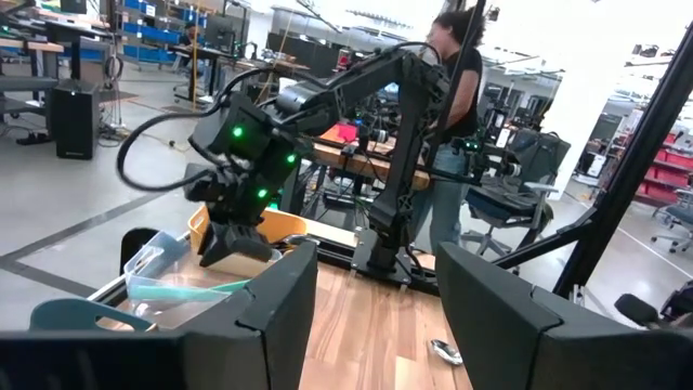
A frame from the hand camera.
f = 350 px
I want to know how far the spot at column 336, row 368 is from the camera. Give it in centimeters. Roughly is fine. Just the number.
49

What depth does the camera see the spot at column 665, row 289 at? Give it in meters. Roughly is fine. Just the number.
3.36

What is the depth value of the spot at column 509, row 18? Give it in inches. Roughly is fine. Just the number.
185

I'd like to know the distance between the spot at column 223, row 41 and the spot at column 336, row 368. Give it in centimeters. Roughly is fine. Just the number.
556

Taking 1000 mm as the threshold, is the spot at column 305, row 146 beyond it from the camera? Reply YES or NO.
NO

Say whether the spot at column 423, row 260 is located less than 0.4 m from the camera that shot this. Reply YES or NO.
NO

